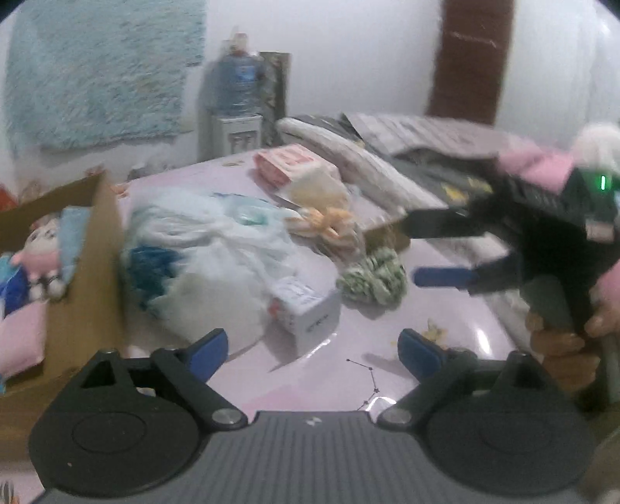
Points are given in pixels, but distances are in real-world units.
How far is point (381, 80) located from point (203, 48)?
148.5 centimetres

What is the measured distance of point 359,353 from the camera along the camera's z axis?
286 mm

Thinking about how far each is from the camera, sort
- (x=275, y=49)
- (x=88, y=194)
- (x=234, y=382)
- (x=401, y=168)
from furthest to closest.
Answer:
1. (x=275, y=49)
2. (x=401, y=168)
3. (x=88, y=194)
4. (x=234, y=382)

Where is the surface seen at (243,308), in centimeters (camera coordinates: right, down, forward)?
(-6.7, 4.3, 27.1)

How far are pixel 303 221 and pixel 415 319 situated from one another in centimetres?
21.0

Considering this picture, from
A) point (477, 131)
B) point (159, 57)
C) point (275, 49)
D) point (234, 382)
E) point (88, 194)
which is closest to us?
point (234, 382)

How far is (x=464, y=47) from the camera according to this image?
1829 millimetres

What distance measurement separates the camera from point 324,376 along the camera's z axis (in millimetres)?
264

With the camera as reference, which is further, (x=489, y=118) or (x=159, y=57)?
(x=489, y=118)

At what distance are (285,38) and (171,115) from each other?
0.906 metres

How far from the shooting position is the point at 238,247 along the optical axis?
0.289 meters

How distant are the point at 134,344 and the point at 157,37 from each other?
181.8cm

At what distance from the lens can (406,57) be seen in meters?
2.048

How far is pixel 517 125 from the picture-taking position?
1825 millimetres

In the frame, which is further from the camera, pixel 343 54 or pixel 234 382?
pixel 343 54

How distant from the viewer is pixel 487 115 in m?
1.992

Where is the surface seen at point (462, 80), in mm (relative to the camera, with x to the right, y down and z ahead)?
(1356, -1666, 2016)

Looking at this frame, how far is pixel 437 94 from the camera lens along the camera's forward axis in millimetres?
2306

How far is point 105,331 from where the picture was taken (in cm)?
19.9

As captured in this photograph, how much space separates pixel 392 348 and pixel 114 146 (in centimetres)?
191.6

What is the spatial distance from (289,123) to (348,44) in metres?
1.689

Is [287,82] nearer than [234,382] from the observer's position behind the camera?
No

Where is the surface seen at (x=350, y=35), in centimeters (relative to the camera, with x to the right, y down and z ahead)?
(28.1, -172.4, 169.7)
